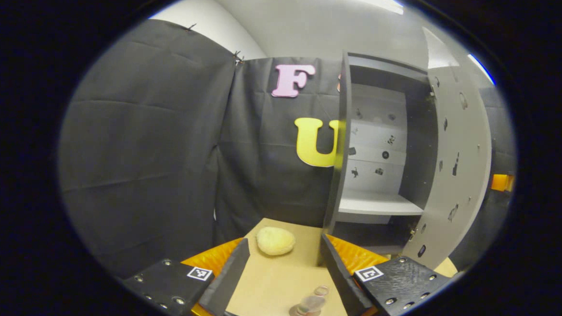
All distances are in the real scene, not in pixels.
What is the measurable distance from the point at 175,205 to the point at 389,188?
3.757 feet

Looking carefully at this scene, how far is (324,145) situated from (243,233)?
36.04 inches

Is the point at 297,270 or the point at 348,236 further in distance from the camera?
the point at 348,236

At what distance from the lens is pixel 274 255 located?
545mm

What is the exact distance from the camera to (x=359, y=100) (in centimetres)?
68.2

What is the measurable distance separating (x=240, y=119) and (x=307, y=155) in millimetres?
528

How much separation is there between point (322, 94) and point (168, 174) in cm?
107.1

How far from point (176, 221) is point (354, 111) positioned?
1.189 meters

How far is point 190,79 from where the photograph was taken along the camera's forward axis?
0.673 metres

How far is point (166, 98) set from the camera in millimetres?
558

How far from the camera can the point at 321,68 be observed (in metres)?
0.931

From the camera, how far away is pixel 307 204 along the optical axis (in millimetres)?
885

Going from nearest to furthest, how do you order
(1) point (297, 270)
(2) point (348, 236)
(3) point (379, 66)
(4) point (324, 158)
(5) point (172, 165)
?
1. (3) point (379, 66)
2. (1) point (297, 270)
3. (2) point (348, 236)
4. (5) point (172, 165)
5. (4) point (324, 158)

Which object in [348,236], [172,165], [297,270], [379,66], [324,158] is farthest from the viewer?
[324,158]

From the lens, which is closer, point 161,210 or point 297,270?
point 297,270

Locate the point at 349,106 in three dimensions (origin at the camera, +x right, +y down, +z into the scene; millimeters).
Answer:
(197, -174, 393)

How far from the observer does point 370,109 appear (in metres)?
0.665

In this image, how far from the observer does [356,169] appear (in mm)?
689

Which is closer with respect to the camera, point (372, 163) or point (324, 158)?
point (372, 163)

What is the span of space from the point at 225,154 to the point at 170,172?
435mm

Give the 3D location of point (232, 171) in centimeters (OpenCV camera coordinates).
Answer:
(-34.2, 10.5, 103.3)

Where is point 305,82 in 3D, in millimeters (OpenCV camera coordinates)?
(168, -606, 946)

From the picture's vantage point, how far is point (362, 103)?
678 mm
